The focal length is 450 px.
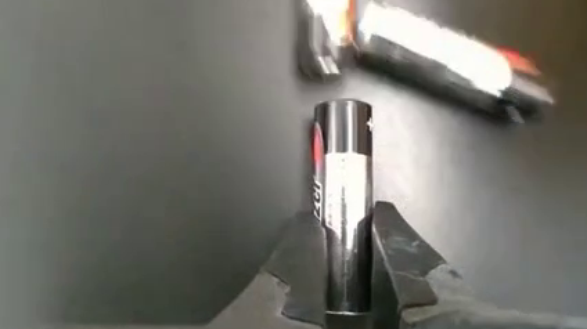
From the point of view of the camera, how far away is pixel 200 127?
0.360 ft

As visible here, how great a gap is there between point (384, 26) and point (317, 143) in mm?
31

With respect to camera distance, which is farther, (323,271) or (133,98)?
(133,98)

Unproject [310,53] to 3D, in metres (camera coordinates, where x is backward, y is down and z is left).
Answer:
(-0.108, -0.027, -0.004)

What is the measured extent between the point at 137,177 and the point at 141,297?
0.094 ft

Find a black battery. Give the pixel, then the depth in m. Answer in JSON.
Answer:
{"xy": [341, 190], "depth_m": 0.099}

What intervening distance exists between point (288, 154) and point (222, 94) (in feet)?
0.073

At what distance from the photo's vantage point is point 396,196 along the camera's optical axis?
0.111 meters

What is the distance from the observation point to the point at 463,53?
10.3cm

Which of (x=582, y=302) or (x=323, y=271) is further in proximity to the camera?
(x=582, y=302)

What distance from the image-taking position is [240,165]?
0.109 m

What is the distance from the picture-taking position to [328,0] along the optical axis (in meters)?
0.107

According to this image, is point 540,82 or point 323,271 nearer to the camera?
point 323,271

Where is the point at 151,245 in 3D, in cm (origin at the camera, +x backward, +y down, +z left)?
(-10.6, 1.9, 3.4)

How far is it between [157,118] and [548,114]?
3.91 inches

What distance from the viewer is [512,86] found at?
105 millimetres

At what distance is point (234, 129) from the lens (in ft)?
0.362

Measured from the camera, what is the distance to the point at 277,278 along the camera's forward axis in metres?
0.071
